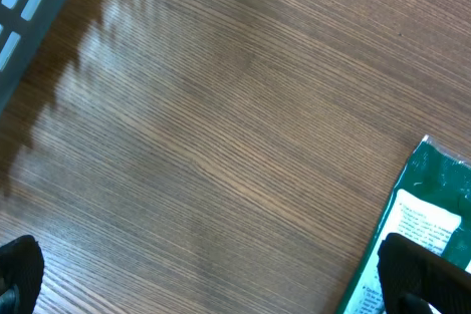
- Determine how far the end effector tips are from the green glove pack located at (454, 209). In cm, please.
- Approx. 24.3 cm
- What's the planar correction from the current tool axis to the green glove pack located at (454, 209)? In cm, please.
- Right: 18.7 cm, then down: 8.6 cm
